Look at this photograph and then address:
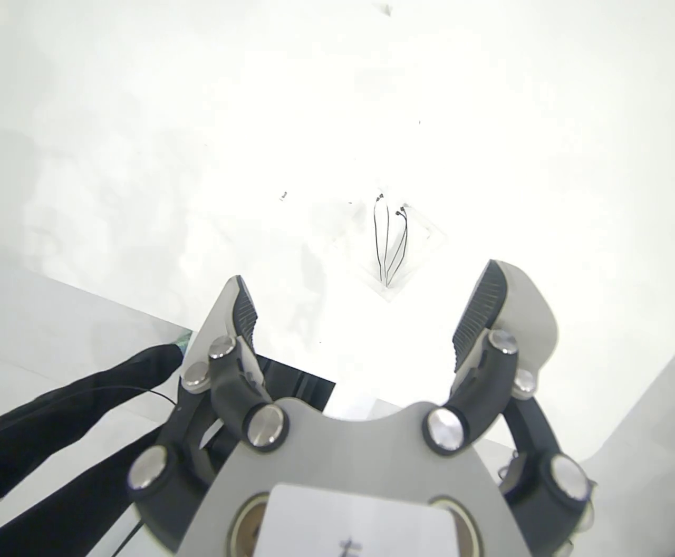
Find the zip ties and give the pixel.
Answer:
(388, 242)

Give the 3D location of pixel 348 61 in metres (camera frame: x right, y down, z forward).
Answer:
(-0.009, -0.202, 0.239)

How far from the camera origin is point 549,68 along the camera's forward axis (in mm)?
233

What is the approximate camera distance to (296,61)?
241mm

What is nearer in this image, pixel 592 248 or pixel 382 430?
pixel 382 430

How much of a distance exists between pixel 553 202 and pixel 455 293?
14.4 centimetres

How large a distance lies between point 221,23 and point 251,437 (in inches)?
13.83

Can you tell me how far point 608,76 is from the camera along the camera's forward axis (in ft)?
0.76

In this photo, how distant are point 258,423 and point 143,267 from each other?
0.34m

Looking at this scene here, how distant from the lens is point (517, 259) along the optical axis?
0.899 ft

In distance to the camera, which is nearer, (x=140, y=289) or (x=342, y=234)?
(x=342, y=234)

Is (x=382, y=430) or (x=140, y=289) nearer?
(x=382, y=430)

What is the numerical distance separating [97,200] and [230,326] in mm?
331

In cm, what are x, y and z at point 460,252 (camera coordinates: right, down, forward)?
(12.0, -1.0, 27.5)

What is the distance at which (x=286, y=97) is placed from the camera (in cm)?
24.8

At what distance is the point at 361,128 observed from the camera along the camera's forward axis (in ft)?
0.83

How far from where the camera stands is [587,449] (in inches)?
12.74

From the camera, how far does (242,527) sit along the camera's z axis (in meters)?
0.04
